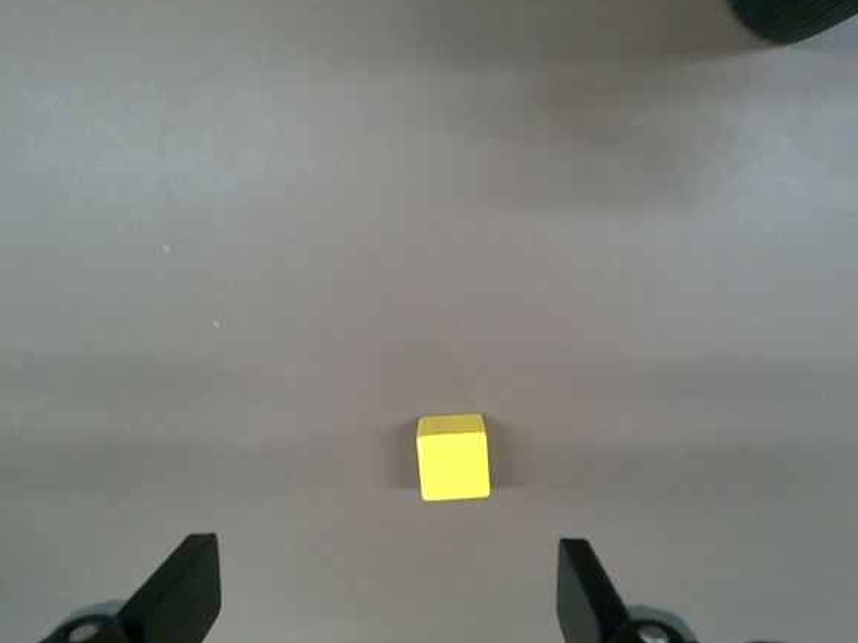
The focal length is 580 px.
- How far sideways must you move the gripper to be aligned with the dark ribbed cylinder?
A: right: 23 centimeters
B: left: 23 centimeters
- A
- What is the depth value of the block?
A: 41 centimeters
B: 71 centimeters
- A
- In the picture from the camera on the wrist, what's the up/down difference between the dark ribbed cylinder and the gripper's direction line?
A: up: 24 centimeters
B: down: 24 centimeters
- A
